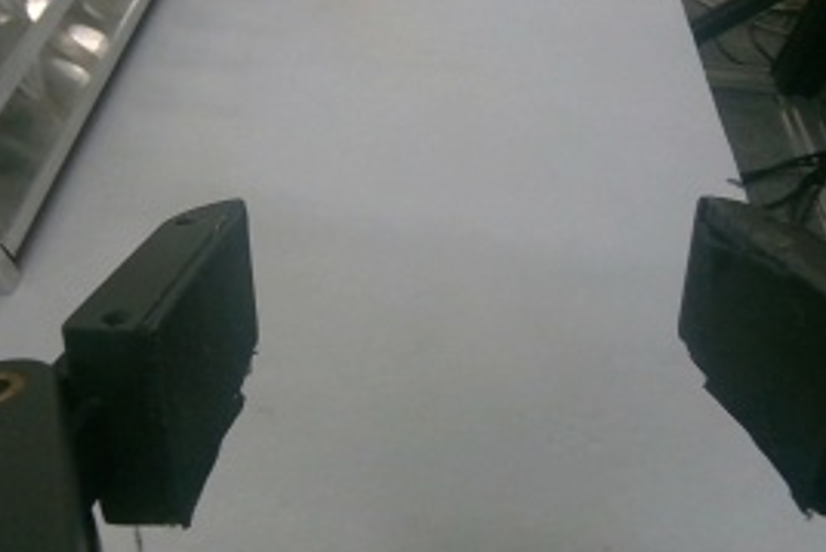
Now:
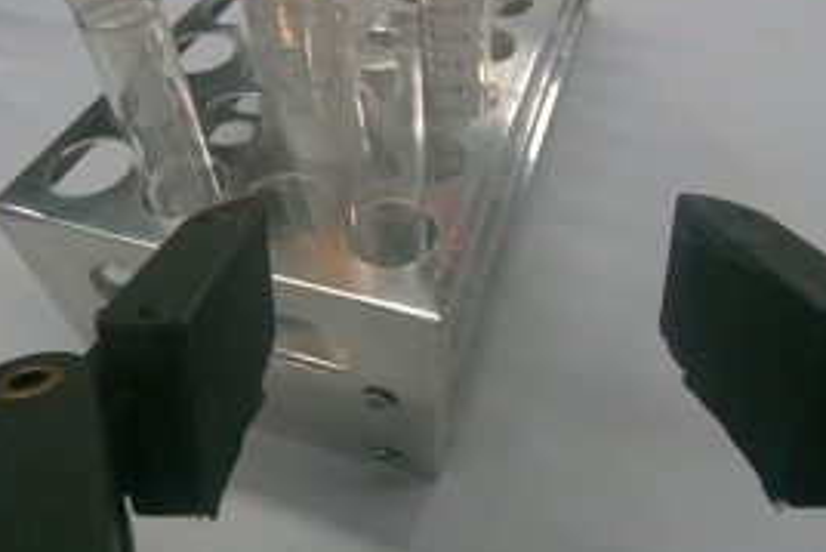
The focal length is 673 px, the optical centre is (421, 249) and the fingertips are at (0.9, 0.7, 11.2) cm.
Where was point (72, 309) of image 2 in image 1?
out of view
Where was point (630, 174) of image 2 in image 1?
[246, 18]
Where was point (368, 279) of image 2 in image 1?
out of view
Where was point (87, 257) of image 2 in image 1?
out of view
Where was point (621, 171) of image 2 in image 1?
[238, 16]
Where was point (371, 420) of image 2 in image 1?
out of view
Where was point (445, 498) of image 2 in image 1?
[17, 307]
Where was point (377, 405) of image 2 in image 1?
out of view
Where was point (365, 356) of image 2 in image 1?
out of view
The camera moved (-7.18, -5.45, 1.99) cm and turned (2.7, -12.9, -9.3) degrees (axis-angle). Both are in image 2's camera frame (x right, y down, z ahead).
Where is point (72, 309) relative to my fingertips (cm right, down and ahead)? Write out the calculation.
Match in image 1: out of view, so can't triangulate
Depth by eye ~ 16.7 cm
Right of the camera = (x - centre x) * depth / focal length = (72 - 421) * 16.7 / 673 = -8.7 cm
Down from the camera = (y - centre y) * depth / focal length = (309 - 249) * 16.7 / 673 = 1.5 cm
Offset = (right, down, depth) - fingertips = (-8.7, 1.5, 16.7) - (0.9, 0.7, 11.2) = (-9.6, 0.8, 5.5) cm
Would closing now pinch that exact spot? no
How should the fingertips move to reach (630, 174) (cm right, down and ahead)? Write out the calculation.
Match in image 1: (246, 18)
Lens distortion: small
Without the rotation = (246, 18) rotated by (-2.7, 12.9, 9.3) degrees = (437, 46)
Shift in x = 437 - 630 = -193 px
Pixels from centre = 437 - 421 = 16 px
Depth = (focal length * move right - pixels from centre * move ahead) / shift = (673 * (-7.18) - 16 * 1.99) / (-193) = (-4832.14 - 31.84) / (-193) = -4863.98 / (-193) = 25.2 cm
Right of the camera = (x - centre x) * depth / focal length = (630 - 421) * 25.2 / 673 = 7.8 cm
Down from the camera = (y - centre y) * depth / focal length = (174 - 249) * 25.2 / 673 = -2.8 cm
Offset = (right, down, depth) - fingertips = (7.8, -2.8, 25.2) - (0.9, 0.7, 11.2) = (6.9, -3.5, 14.0) cm
Would closing now pinch that exact spot? no
